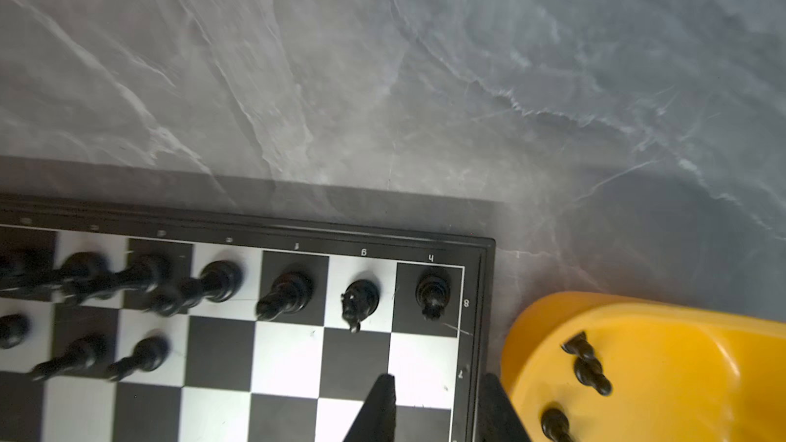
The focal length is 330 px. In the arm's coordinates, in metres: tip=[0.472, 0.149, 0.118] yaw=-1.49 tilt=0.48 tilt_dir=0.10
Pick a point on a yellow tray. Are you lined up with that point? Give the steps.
Yellow tray: at (748, 410)
Going straight down, the gripper lands at: (433, 311)
Gap right in the picture: about 0.177 m
Gap up in the picture: about -0.059 m
Picture right, in the arm's axes = (cos(yaw), sin(yaw)) = (cos(-1.49), sin(-1.49)) = (0.081, -0.997)
Picture up, in the arm's axes = (-sin(yaw), cos(yaw)) = (0.997, 0.081)
Move = gap right * picture right + gap up * picture up = 0.177 * (0.081, -0.997) + (-0.059) * (0.997, 0.081) = (-0.044, -0.181) m
Target = tip + move = (0.472, 0.149) + (-0.044, -0.181) = (0.428, -0.032) m
Length of the move = sqrt((-0.044)^2 + (-0.181)^2) = 0.186 m
Lined up (within 0.02 m)? 0.186 >= 0.02, so no
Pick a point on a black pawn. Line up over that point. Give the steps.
Black pawn: at (152, 349)
Going straight down, the gripper lands at: (433, 311)
Gap right in the picture: about -0.143 m
Gap up in the picture: about -0.018 m
Picture right, in the arm's axes = (cos(yaw), sin(yaw)) = (cos(-1.49), sin(-1.49)) = (0.081, -0.997)
Picture up, in the arm's axes = (-sin(yaw), cos(yaw)) = (0.997, 0.081)
Move = gap right * picture right + gap up * picture up = -0.143 * (0.081, -0.997) + (-0.018) * (0.997, 0.081) = (-0.030, 0.141) m
Target = tip + move = (0.472, 0.149) + (-0.030, 0.141) = (0.442, 0.290) m
Length of the move = sqrt((-0.030)^2 + 0.141^2) = 0.144 m
Already lined up (within 0.02 m)? 0.144 >= 0.02, so no
